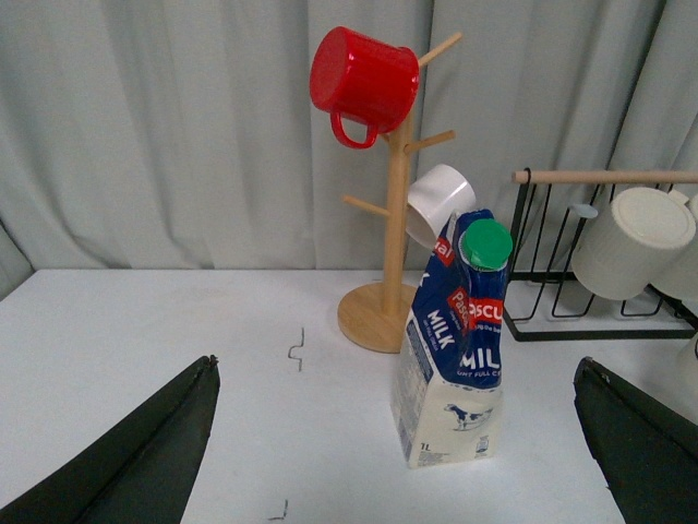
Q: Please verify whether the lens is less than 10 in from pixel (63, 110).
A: No
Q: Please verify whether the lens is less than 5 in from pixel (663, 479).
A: Yes
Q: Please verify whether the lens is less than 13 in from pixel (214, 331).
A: No
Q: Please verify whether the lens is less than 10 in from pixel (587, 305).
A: No
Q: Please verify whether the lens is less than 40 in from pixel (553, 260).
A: Yes
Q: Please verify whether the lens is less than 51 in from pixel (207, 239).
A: Yes
